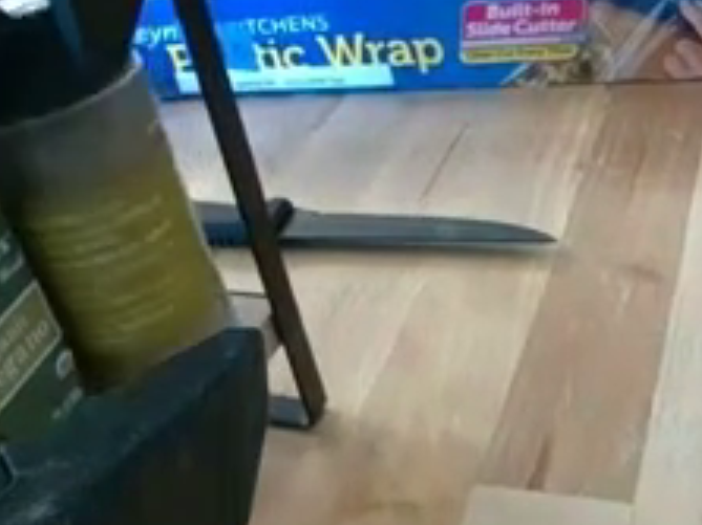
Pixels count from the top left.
Estimate the real-world distance between pixel <624, 89> and the black pen-like stick near <373, 231>. Reply in plain English.
About 0.139 meters apart.
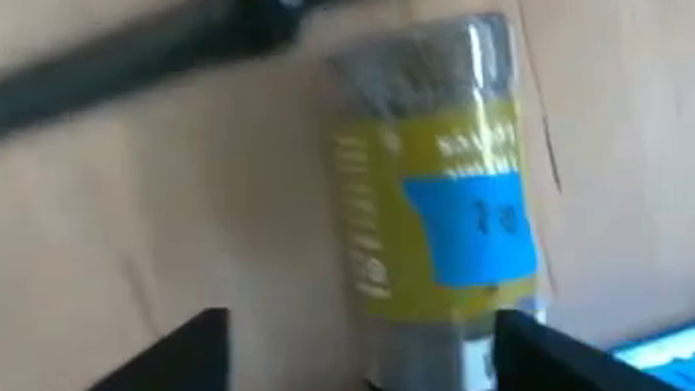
Estimate the real-world distance between the yellow-labelled jar near <429, 205> and pixel <316, 62>. Reply in plain English.
About 0.052 meters apart.
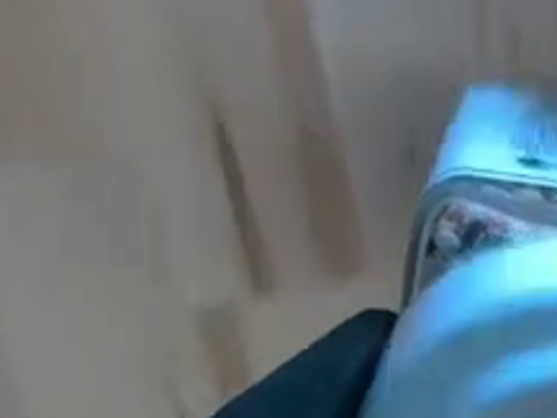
Estimate the real-world distance between pixel <180, 47> and pixel <347, 170>. Reply in plain English.
About 0.043 meters apart.
